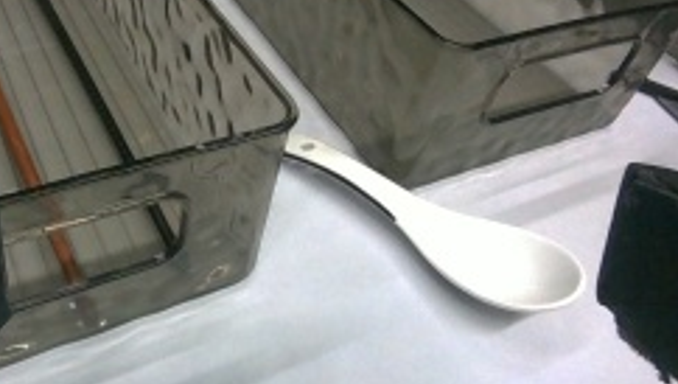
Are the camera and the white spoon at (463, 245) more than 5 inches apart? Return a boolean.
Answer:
True
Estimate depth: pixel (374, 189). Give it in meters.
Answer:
0.250
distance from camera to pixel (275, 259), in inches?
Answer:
9.1
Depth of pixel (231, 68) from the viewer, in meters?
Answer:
0.200
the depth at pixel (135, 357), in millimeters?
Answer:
191
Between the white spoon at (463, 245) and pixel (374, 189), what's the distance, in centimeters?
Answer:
4.0
